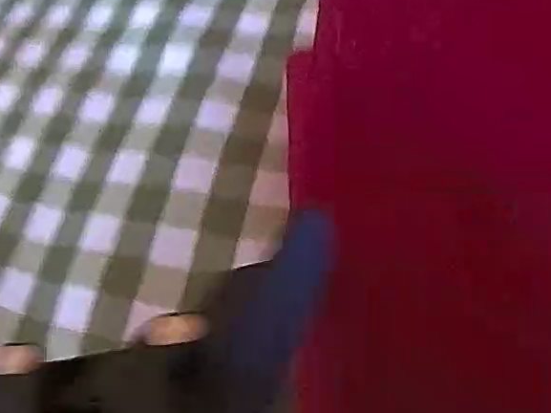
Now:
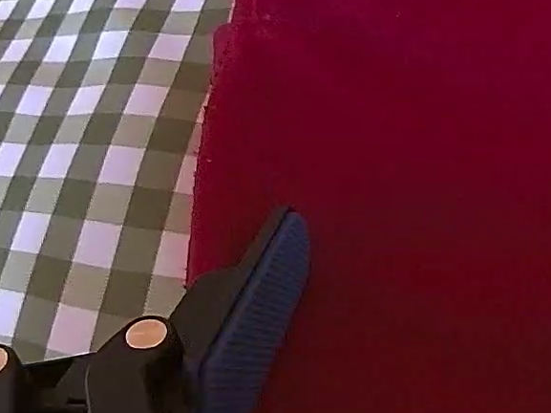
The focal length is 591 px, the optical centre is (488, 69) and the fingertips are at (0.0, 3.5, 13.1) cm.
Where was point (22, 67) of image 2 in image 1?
[83, 74]
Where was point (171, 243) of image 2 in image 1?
[247, 248]
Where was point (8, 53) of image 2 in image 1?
[67, 59]
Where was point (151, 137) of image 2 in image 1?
[223, 150]
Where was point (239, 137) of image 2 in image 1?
[319, 156]
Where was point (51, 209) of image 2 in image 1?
[121, 212]
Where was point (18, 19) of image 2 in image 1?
[77, 28]
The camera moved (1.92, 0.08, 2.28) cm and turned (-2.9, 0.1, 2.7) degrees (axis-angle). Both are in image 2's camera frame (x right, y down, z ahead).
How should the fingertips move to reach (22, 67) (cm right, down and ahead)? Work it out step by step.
Same point in image 1: (83, 74)
Lens distortion: too large to triangulate
Depth by eye ≈ 19.4 cm
Right of the camera ≈ -19.9 cm
Down from the camera ≈ -0.1 cm
Offset = (right, down, depth) - fingertips = (-19.9, -0.1, 19.4) - (0.0, 3.5, 13.1) = (-19.9, -3.6, 6.3) cm
If I closed now, would that point be between the fingertips? no
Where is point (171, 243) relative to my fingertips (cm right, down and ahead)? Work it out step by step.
Same point in image 1: (247, 248)
Lens distortion: too large to triangulate
Depth by eye ≈ 15.1 cm
Right of the camera ≈ -9.3 cm
Down from the camera ≈ 5.1 cm
Offset = (right, down, depth) - fingertips = (-9.3, 5.1, 15.1) - (0.0, 3.5, 13.1) = (-9.3, 1.6, 2.0) cm
If I closed now, would that point be between the fingertips? no
